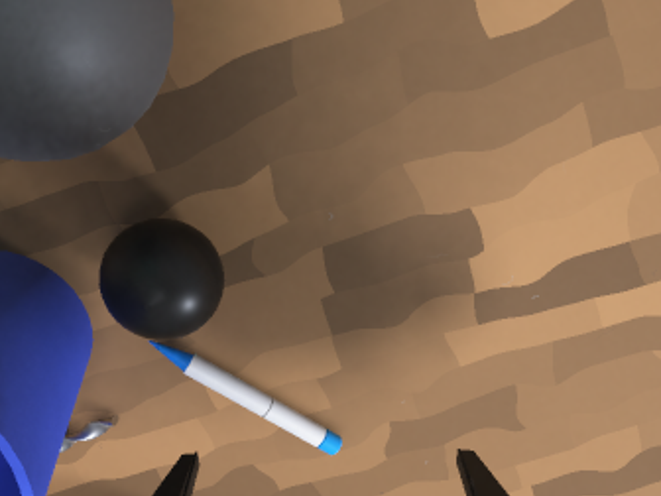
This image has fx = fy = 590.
Along the tool's pointing axis, how far past the tip is the ball at (x=162, y=278)? 3.8 centimeters
I need to point straight at the ball at (x=12, y=44). How much left/right, how much up/down? 6.3 centimeters to the left / 9.9 centimeters up
Say how far the tool tip is from the pen at (x=252, y=398). 7.9 centimeters
Is the ball at (x=162, y=278) positioned to the left or right of the gripper in this frame? Left
What about the surface at (x=355, y=365), within 3.3 centimeters of the jaw tips? Write 1 for yes and 0 for no. 0
Would you need to slide right to line up with the surface at (x=193, y=363)? Write 1 for yes and 0 for no. 0
